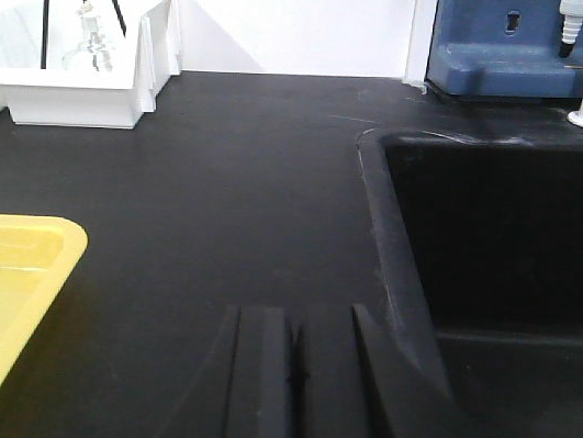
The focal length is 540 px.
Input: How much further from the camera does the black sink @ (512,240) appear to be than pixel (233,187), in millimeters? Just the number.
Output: 145
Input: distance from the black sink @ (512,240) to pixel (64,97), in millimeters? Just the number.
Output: 516
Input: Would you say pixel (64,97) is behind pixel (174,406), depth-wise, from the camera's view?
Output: yes
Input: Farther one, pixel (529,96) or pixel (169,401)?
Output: pixel (529,96)
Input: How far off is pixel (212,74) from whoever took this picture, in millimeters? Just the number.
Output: 750
